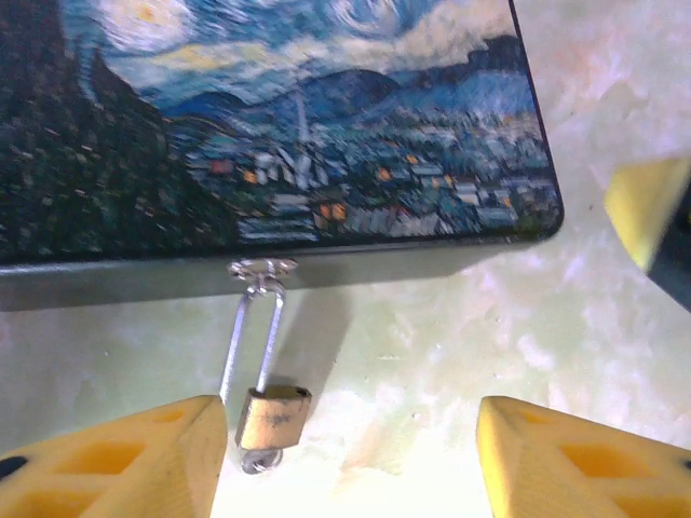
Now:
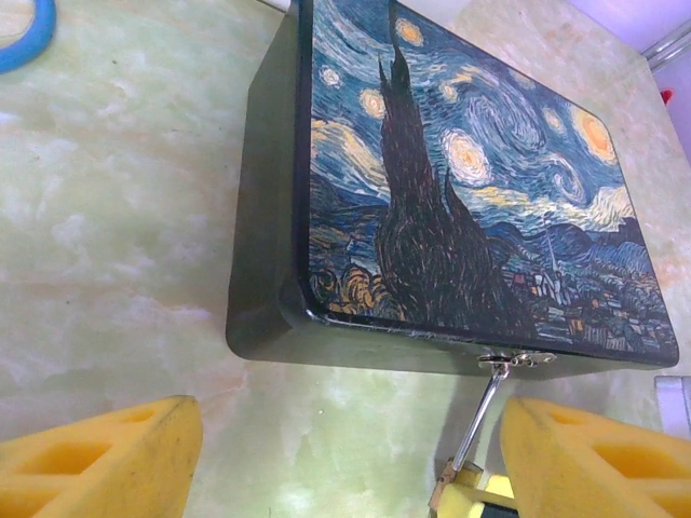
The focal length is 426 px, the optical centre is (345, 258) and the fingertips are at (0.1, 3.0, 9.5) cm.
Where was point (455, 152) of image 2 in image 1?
[120, 10]
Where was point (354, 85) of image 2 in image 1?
out of view
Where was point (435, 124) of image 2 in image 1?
out of view
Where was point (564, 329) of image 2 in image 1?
[302, 223]
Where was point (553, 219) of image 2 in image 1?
[317, 69]
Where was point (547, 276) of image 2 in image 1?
[285, 153]
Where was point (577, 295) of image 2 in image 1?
[344, 169]
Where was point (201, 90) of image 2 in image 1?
out of view
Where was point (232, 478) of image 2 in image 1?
out of view
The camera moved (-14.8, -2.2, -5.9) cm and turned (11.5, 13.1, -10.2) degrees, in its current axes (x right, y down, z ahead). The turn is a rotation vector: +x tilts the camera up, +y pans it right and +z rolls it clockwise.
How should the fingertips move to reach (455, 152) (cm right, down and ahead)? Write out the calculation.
In image 1: (120, 10)
Lens distortion: small
Without the rotation = (120, 10) rotated by (-11.5, -13.1, 10.2) degrees = (56, 44)
Shift in x = 56 - 455 = -399 px
Pixels from centre = 56 - 345 = -289 px
Depth = (focal length * move right - pixels from centre * move ahead) / shift = (426 * (-14.8) - (-289) * (-5.9)) / (-399) = (-6304.8 - 1705.1) / (-399) = -8009.9 / (-399) = 20.1 cm
Right of the camera = (x - centre x) * depth / focal length = (455 - 345) * 20.1 / 426 = 5.2 cm
Down from the camera = (y - centre y) * depth / focal length = (152 - 258) * 20.1 / 426 = -5.0 cm
From the fingertips = (right, down, depth) - fingertips = (5.2, -5.0, 20.1) - (0.1, 3.0, 9.5) = (5.1, -8.0, 10.6) cm
Between the fingers? no
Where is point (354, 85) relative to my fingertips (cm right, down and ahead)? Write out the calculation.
In image 1: out of view, so can't triangulate
Estimated depth: about 18.1 cm
Right of the camera = (x - centre x) * depth / focal length = (354 - 345) * 18.1 / 426 = 0.4 cm
Down from the camera = (y - centre y) * depth / focal length = (85 - 258) * 18.1 / 426 = -7.4 cm
From the fingertips = (right, down, depth) - fingertips = (0.4, -7.4, 18.1) - (0.1, 3.0, 9.5) = (0.3, -10.4, 8.6) cm
Between the fingers? no
